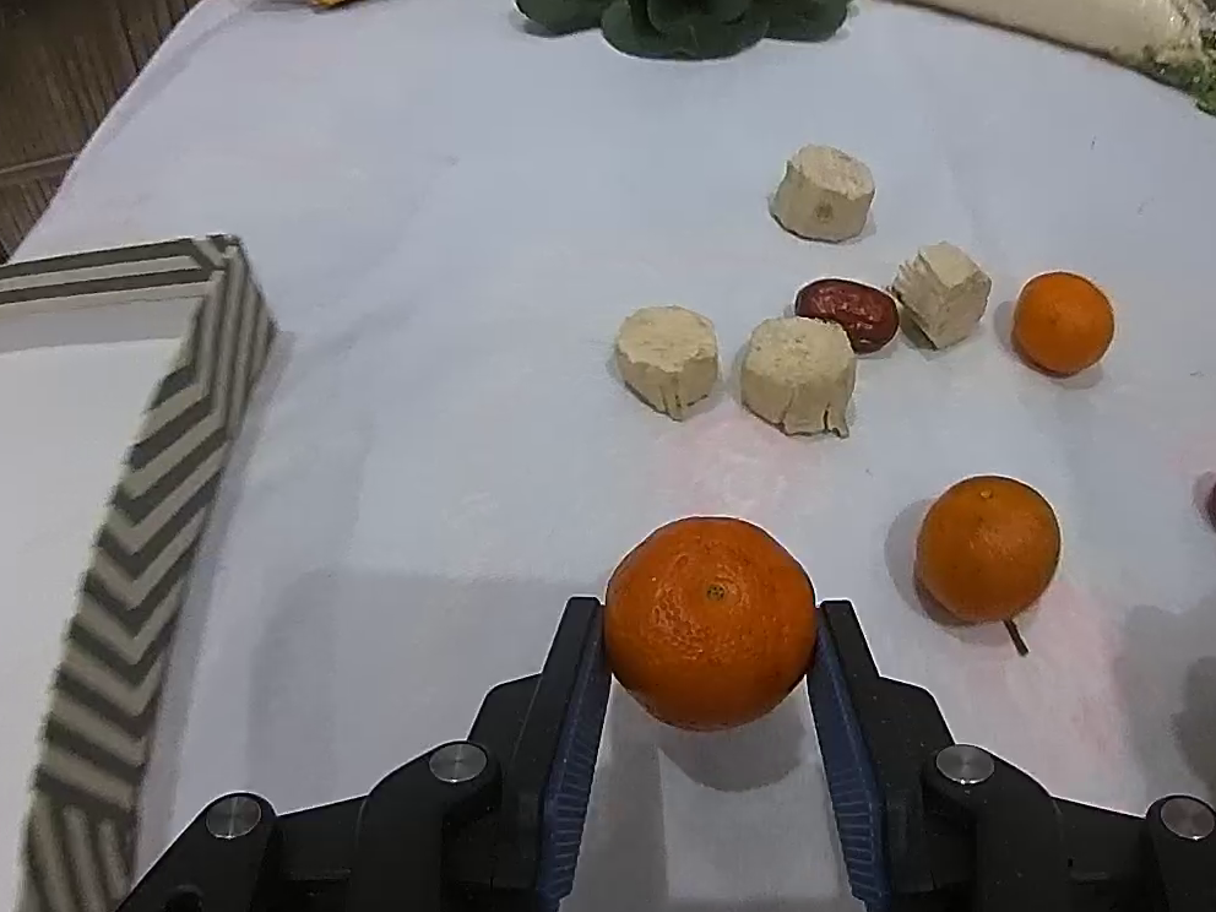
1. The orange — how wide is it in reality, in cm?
3.2 cm.
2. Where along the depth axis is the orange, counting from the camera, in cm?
10.4 cm.
